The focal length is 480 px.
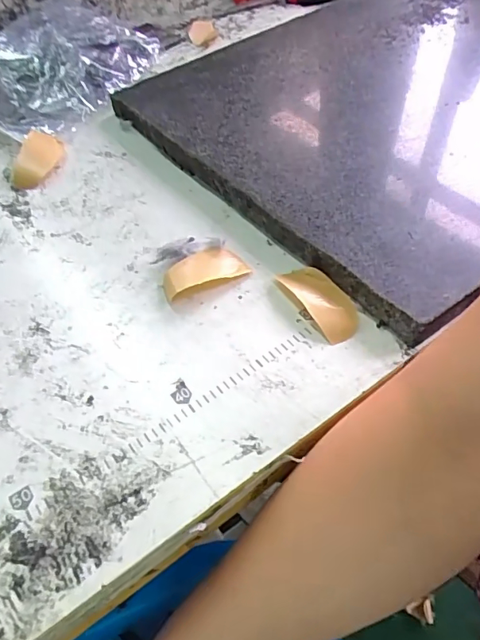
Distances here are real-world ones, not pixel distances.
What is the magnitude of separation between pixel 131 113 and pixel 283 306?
0.268 meters

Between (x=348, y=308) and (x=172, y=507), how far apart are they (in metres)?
0.167

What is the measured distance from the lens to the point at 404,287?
0.308 m

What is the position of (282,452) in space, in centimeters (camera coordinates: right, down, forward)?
(2.3, 7.3, 26.7)

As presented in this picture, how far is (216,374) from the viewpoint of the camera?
0.980 feet

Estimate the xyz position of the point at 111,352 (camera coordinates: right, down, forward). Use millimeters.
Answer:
(-83, 21, 314)

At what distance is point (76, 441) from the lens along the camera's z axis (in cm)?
27.8

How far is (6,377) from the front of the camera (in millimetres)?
306

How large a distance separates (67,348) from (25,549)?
0.402ft

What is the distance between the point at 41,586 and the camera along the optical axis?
23.2cm

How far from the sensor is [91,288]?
0.349m

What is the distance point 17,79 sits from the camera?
0.481 meters

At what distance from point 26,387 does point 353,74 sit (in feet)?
1.357

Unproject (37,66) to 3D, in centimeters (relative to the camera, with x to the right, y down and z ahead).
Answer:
(-20.3, -25.5, 48.7)

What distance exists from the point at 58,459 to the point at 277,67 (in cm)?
42.9

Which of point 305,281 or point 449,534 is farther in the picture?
point 305,281

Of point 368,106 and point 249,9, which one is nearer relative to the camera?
point 368,106

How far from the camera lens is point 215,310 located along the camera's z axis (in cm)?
33.1

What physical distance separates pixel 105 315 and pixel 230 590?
0.614 ft

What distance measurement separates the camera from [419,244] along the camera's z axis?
1.079 feet

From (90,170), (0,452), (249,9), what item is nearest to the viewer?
(0,452)

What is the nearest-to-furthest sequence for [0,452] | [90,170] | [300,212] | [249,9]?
[0,452]
[300,212]
[90,170]
[249,9]
